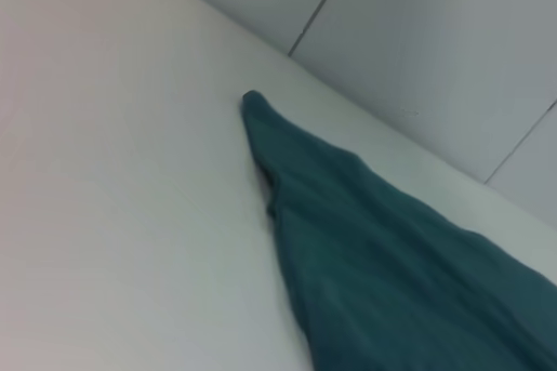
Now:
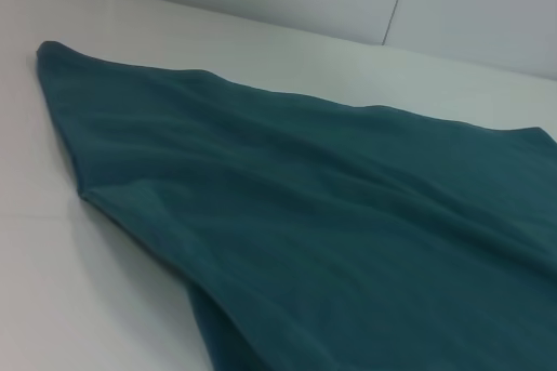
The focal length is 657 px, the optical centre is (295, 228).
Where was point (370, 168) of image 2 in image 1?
[468, 280]
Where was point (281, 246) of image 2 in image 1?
[401, 310]
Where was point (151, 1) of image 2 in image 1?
[316, 82]
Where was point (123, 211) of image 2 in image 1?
[302, 239]
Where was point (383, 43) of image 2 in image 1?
[486, 183]
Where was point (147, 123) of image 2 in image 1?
[315, 181]
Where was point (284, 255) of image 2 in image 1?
[403, 318]
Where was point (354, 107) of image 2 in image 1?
[460, 228]
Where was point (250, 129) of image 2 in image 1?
[384, 214]
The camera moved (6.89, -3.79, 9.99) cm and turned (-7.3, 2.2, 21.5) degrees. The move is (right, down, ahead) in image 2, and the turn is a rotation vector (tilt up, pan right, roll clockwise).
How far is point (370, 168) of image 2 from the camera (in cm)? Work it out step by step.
Same point in image 1: (468, 280)
Lens distortion: small
Corrected for the turn = (468, 280) rotated by (7.3, -2.2, -21.5) degrees = (434, 136)
Shift in x = 434 - 370 = 64 px
Pixels from centre = 434 - 295 = 139 px
Depth = (focal length * move right - pixels from centre * move ahead) / shift = (657 * 6.89 - 139 * 9.99) / 64 = (4526.73 - 1388.61) / 64 = 3138.12 / 64 = 49.0 cm
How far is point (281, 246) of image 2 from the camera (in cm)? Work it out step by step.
Same point in image 1: (401, 310)
Lens distortion: small
Corrected for the turn = (401, 310) rotated by (7.3, -2.2, -21.5) degrees = (382, 188)
Shift in x = 382 - 281 = 101 px
Pixels from centre = 382 - 295 = 87 px
Depth = (focal length * move right - pixels from centre * move ahead) / shift = (657 * 6.89 - 87 * 9.99) / 101 = (4526.73 - 869.13) / 101 = 3657.6 / 101 = 36.2 cm
